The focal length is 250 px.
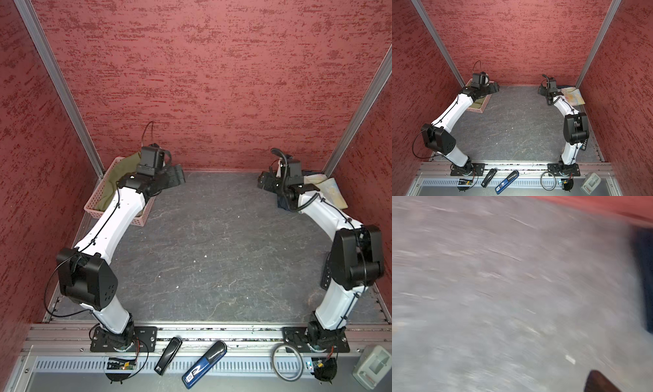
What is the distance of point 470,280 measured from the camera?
39.0 centimetres

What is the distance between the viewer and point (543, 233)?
0.486 metres

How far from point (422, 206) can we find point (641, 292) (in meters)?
0.474

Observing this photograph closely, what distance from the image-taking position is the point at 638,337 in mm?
556

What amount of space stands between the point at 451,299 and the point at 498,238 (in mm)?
134

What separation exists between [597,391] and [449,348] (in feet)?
0.953

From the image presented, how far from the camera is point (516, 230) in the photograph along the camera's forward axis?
0.455 meters

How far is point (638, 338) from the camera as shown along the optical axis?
1.819ft

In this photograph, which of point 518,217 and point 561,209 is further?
point 561,209

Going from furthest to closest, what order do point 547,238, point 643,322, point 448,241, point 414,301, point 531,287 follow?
point 643,322, point 547,238, point 531,287, point 448,241, point 414,301

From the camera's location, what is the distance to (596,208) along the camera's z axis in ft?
1.896

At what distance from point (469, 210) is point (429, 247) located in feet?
0.329

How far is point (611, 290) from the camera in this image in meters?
0.546

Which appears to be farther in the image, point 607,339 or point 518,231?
point 607,339

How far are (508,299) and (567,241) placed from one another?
0.181 m

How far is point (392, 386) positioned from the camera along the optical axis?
31.1cm

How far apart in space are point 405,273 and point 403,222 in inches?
3.05

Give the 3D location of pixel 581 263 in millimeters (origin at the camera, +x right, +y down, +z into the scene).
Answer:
(113, -62, 521)

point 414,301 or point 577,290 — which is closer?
point 414,301

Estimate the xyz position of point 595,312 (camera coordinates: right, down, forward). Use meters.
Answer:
(0.130, 0.025, 0.512)

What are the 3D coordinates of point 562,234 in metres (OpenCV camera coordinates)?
(0.077, -0.113, 0.511)

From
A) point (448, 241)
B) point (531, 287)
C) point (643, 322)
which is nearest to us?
point (448, 241)

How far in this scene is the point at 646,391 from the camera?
1.757ft
